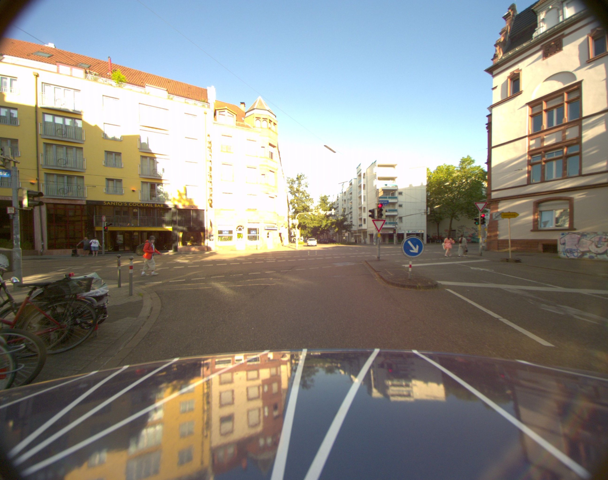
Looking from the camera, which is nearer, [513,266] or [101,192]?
[513,266]

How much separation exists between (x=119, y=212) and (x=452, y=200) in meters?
60.8

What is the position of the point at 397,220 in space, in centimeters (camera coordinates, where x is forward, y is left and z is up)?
(4761, -2061, 495)

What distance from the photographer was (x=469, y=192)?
1762 inches

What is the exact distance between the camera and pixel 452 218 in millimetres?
50821

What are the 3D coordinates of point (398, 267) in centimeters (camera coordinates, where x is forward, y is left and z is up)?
(1000, -438, -117)

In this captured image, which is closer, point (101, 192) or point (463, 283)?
point (463, 283)

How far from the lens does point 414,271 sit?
959 cm

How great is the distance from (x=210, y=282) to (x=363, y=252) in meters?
17.5

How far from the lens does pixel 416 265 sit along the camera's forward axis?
38.5ft

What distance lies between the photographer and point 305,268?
36.4 feet

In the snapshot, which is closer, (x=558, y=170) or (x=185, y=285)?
(x=185, y=285)

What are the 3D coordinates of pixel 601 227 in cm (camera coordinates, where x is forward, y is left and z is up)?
(1446, -2004, 100)

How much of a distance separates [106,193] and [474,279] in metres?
30.0

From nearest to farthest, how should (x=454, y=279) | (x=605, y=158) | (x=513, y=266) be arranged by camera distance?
1. (x=454, y=279)
2. (x=513, y=266)
3. (x=605, y=158)

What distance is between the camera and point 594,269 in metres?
10.0

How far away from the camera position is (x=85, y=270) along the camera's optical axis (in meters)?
11.1

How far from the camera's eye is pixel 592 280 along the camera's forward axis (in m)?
8.19

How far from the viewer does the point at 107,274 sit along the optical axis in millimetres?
9901

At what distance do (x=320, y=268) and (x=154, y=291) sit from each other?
7.04 m

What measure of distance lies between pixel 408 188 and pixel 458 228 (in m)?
20.7

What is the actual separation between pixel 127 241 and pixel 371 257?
33.0 metres

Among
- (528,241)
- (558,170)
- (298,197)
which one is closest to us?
(528,241)
